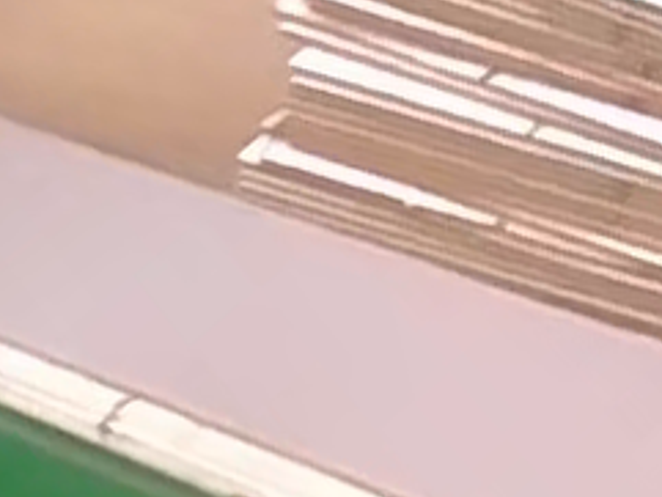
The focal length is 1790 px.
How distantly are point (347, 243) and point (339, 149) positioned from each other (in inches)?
2.83

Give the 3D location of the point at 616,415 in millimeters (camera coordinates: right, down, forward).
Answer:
(178, 104, 1130)

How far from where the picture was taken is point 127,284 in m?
1.133

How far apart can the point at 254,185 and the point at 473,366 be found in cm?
19.0

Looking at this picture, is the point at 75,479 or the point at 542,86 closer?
the point at 75,479

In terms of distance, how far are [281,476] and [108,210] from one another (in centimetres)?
27.3

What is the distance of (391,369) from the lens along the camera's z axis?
1144 mm

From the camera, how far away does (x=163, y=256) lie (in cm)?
113.8

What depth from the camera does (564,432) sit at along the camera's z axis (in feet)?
3.733

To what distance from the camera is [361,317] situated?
1.136m

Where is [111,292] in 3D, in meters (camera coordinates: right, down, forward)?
(-0.139, 0.028, 1.132)

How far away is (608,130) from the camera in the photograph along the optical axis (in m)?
1.112

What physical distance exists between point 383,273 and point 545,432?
143 millimetres

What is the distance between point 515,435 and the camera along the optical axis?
3.751 feet

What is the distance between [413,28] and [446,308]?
0.587 ft

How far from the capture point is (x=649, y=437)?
112.9 centimetres

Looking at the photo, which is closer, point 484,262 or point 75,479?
point 75,479

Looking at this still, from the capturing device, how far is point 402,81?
1.151 m

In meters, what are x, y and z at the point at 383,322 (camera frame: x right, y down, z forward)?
(0.033, 0.047, 1.137)

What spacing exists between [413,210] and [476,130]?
66mm
